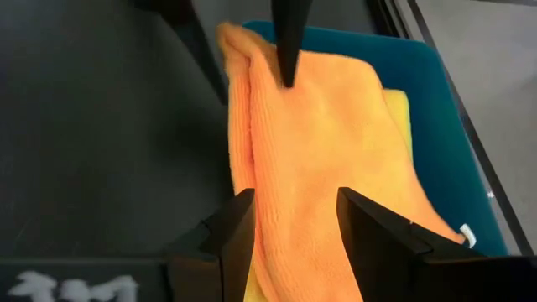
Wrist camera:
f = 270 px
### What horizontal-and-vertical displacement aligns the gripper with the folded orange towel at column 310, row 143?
1.5 cm to the right / 0.1 cm up

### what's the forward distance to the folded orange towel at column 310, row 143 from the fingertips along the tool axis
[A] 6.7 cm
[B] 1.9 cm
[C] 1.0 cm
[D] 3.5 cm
A

